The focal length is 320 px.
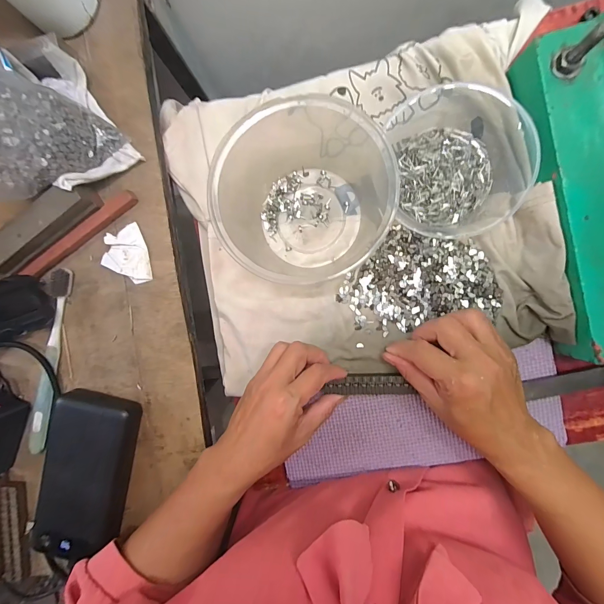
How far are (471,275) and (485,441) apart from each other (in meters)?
0.139

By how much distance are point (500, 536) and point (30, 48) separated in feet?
2.094

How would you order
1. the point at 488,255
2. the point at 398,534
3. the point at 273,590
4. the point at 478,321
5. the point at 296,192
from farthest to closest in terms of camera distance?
the point at 296,192 > the point at 488,255 > the point at 478,321 > the point at 398,534 > the point at 273,590

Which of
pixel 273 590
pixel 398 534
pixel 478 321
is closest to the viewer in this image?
pixel 273 590

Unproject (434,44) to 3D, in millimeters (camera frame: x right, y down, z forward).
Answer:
(122, -239, 293)

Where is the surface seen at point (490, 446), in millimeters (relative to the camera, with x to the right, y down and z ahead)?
(149, 114, 249)

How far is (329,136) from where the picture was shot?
1.022 feet

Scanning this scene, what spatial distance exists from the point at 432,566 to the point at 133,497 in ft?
0.921

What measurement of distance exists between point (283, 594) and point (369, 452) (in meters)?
0.150

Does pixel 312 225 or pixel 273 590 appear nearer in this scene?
pixel 273 590

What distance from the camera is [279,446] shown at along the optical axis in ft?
0.848

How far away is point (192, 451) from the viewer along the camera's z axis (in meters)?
0.305

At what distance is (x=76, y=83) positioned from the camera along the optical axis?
0.286 m

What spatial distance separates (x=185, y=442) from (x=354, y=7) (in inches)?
22.35

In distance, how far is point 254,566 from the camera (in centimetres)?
21.2

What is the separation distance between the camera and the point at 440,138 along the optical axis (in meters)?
0.286

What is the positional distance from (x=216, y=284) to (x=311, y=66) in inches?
16.15

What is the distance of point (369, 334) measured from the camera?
12.12 inches

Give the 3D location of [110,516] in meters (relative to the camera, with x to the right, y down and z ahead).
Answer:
(-0.184, 0.205, 0.303)

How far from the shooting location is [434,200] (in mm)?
287

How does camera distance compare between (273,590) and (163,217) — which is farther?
(163,217)

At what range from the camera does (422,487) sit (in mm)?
272

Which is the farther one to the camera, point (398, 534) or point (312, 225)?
point (312, 225)
